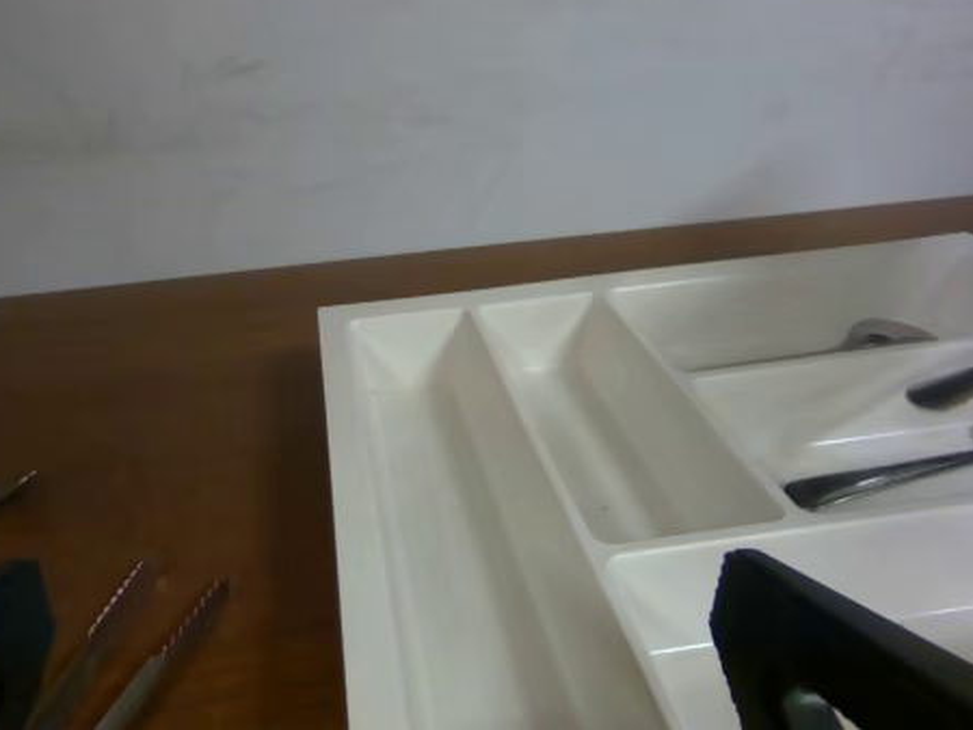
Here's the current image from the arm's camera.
- After mirroring the image left-to-right, on which side of the gripper, left or right, would the knife at (200, 618) sit?
- right
- Are both of these false from the camera's view: 'the knife at (200, 618) is right of the gripper' and 'the gripper is left of the knife at (200, 618)'?
- yes
